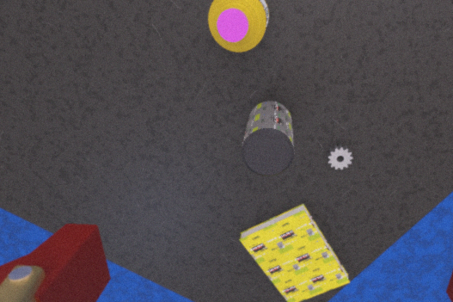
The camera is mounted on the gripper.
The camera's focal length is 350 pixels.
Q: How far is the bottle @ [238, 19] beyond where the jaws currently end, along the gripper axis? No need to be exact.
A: Approximately 289 mm.
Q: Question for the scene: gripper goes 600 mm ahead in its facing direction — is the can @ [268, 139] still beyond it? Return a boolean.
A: false
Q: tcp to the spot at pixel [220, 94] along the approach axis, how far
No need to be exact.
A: Approx. 437 mm.
